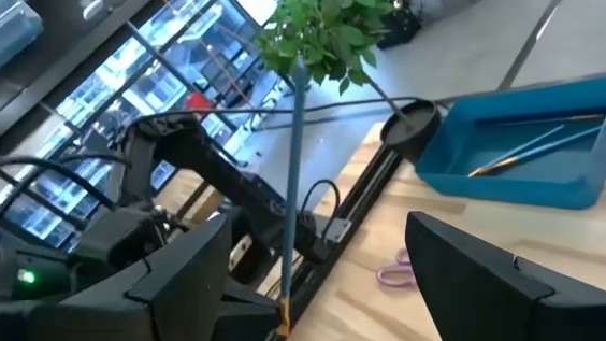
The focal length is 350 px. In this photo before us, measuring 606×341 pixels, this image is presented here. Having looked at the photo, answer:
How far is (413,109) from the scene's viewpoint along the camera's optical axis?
713mm

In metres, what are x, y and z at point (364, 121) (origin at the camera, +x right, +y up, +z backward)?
(0.529, 0.426, -3.032)

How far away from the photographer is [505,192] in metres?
0.51

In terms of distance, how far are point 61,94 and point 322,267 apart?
4226mm

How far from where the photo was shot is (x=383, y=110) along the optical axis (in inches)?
115.58

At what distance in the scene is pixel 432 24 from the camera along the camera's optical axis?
11.171 feet

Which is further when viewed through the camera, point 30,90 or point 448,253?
point 30,90

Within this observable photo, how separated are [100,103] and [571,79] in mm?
4258

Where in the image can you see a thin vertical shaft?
(294, 186)

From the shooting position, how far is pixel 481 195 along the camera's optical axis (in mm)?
552

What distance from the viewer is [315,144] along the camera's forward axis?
3.39 m

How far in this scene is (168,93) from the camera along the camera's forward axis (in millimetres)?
4162

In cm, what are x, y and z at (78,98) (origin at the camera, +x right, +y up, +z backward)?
(-252.6, 81.2, -384.4)

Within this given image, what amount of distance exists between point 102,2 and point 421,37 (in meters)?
3.41

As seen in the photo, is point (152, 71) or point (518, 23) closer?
point (518, 23)

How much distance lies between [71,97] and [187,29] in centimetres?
152.2

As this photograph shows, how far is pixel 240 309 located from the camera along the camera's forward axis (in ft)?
0.68

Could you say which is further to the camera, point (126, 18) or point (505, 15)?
point (126, 18)
